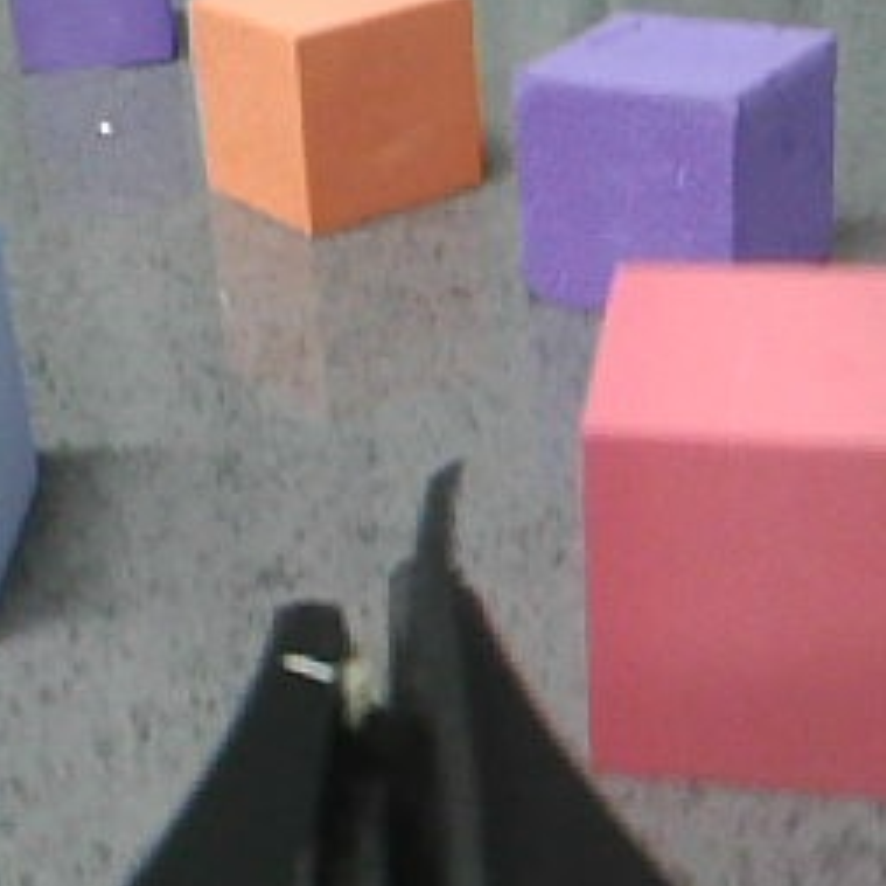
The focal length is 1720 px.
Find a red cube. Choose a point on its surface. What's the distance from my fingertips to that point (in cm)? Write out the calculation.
Where the fingertips would meet: at (393, 730), depth ≈ 11.7 cm
Red cube: at (807, 435), depth ≈ 24.0 cm
Forward = object depth − fingertip depth = 24.0 − 11.7 = 12.3 cm
Right of the fingertips ≈ 6.1 cm
Down from the fingertips ≈ -0.7 cm
Straight-line distance = √(forward² + right² + down²) = √(12.3² + 6.1² + (-0.7)²) = 13.7 cm
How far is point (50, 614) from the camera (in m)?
0.322
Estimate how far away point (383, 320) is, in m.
0.431
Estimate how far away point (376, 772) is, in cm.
9.7
